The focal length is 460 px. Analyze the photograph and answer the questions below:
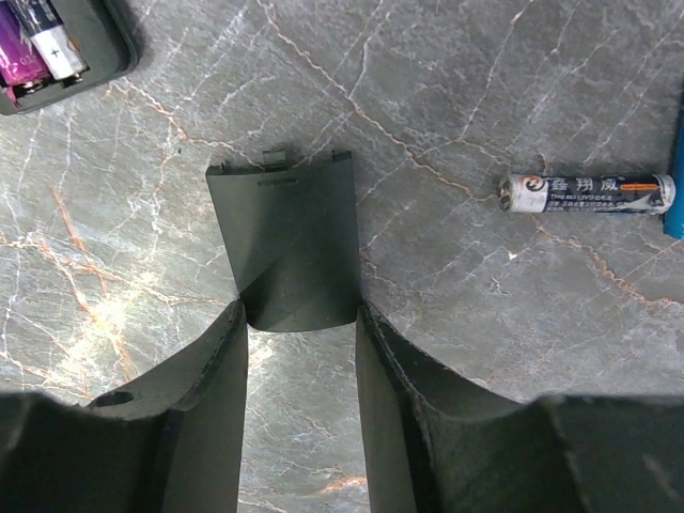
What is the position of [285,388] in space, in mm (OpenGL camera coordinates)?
(-21, -50, -174)

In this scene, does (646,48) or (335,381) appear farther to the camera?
(335,381)

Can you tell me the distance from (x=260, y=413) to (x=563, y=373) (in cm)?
11.6

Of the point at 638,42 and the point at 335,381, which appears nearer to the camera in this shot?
the point at 638,42

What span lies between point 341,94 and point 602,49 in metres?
0.060

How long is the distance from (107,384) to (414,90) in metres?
0.150

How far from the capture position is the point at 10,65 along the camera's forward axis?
94 millimetres

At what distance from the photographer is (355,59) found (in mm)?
108

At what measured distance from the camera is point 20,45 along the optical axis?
0.303 ft

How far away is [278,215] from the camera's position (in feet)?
0.404

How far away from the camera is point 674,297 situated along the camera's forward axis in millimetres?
155

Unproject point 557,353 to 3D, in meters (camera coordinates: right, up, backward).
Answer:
(0.076, -0.034, -0.168)

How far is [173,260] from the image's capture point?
0.138 m

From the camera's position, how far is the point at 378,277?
0.476 feet

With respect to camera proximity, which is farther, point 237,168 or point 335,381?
point 335,381

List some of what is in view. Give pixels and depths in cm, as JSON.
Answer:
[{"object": "black battery cover", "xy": [285, 230], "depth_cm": 12.6}, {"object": "black-orange battery", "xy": [588, 193], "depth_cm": 12.1}]

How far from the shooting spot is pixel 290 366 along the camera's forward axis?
0.167 m
